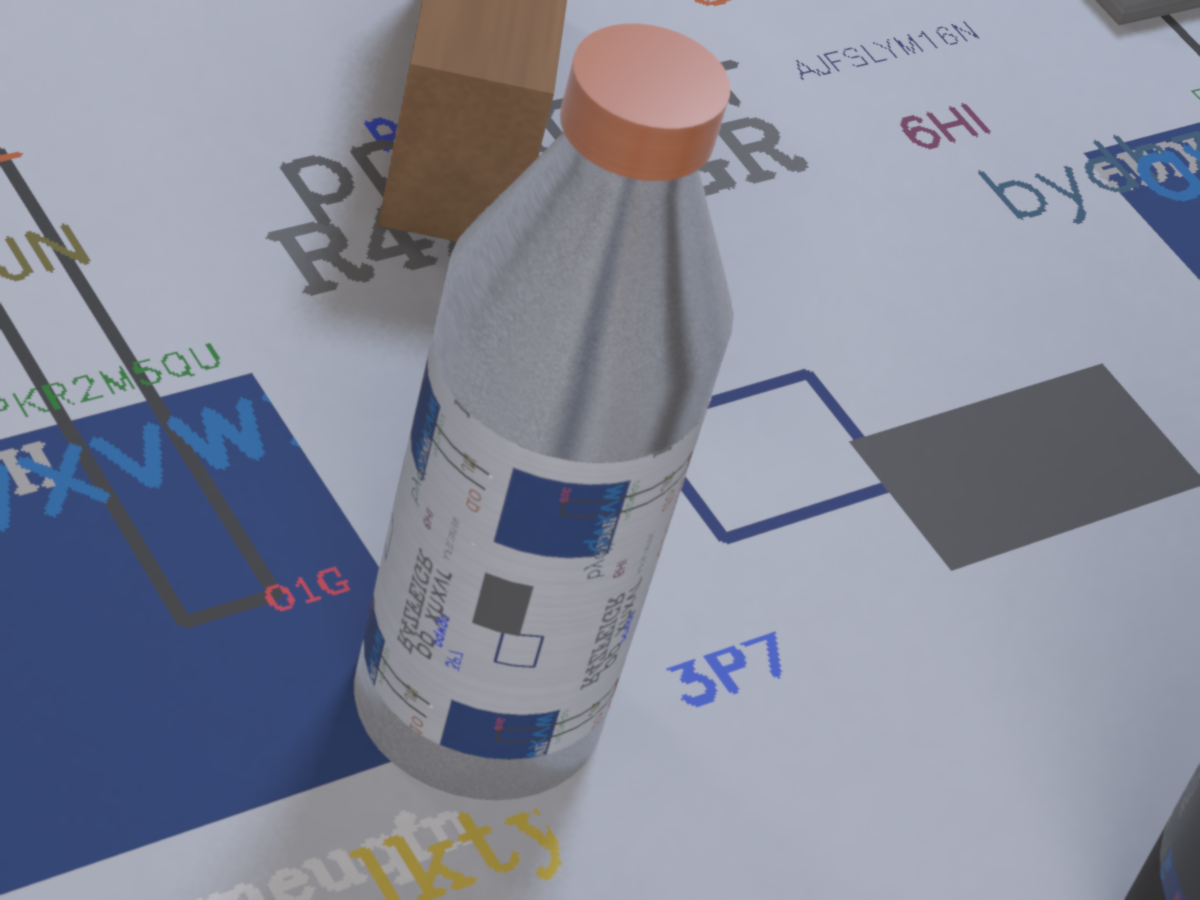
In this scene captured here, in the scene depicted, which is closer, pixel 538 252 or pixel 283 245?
pixel 538 252

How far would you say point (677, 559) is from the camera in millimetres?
741

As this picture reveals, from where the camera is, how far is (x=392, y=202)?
79.5cm

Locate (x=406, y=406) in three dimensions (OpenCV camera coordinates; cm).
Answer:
(-4.8, -1.1, 75.8)

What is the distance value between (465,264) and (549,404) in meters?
0.03

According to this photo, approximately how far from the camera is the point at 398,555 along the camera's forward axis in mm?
647

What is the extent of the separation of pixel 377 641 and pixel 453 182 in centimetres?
16.5

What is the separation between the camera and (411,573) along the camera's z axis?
0.64 m

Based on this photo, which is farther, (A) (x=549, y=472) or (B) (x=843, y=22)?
(B) (x=843, y=22)

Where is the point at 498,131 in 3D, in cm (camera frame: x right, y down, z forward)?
(-2.6, -8.1, 77.6)

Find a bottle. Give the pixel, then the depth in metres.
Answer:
[553,431], 0.594 metres

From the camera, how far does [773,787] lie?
69.8 centimetres

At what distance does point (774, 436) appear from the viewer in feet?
2.55

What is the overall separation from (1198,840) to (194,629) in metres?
0.23

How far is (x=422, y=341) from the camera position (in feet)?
2.54

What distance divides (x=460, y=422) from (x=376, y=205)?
0.21 metres

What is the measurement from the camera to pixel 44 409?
0.73 metres
